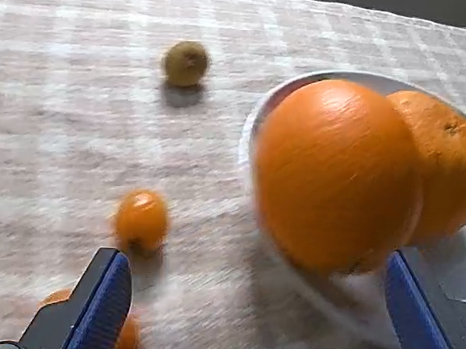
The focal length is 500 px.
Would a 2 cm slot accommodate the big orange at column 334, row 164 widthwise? No
